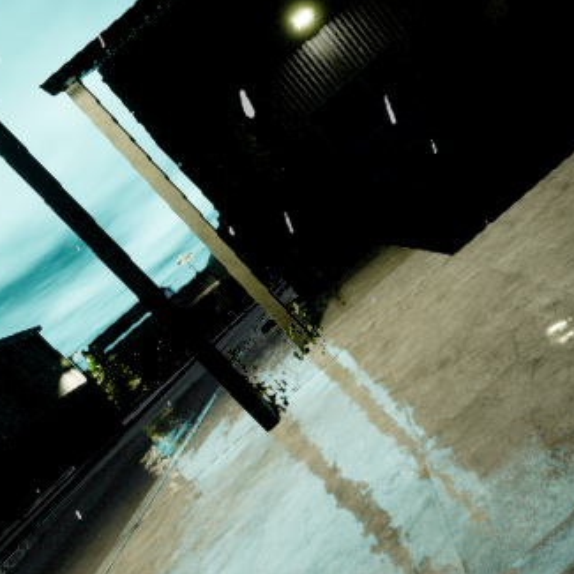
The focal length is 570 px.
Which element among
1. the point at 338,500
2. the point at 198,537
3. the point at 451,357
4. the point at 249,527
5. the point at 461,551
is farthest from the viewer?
the point at 198,537

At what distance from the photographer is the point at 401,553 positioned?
2.33m

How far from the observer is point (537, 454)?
2129 mm

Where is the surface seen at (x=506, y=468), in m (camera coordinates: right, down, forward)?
(0.92, 0.77, 2.23)

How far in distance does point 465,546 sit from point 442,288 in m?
3.83

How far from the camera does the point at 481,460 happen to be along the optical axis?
243 cm

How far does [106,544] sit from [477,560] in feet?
28.6

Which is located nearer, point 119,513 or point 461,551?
point 461,551

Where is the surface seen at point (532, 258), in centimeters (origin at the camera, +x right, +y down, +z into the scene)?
(195, -22, 421)

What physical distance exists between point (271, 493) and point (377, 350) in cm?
181

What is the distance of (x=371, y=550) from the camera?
255 cm

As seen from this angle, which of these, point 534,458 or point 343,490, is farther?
point 343,490

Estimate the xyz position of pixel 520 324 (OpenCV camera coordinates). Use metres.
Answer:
(1.47, 0.24, 3.34)

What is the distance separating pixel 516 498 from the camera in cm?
202

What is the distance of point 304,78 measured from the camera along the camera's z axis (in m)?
14.7

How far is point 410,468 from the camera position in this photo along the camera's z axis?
2.90 m

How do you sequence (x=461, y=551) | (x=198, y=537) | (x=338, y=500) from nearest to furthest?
(x=461, y=551) → (x=338, y=500) → (x=198, y=537)

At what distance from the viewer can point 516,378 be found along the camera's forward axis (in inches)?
110

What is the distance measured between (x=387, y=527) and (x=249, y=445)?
12.6 ft

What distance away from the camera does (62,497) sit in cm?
2664

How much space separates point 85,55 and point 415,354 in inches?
281

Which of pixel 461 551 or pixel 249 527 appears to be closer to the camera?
pixel 461 551

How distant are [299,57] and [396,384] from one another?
12329 mm
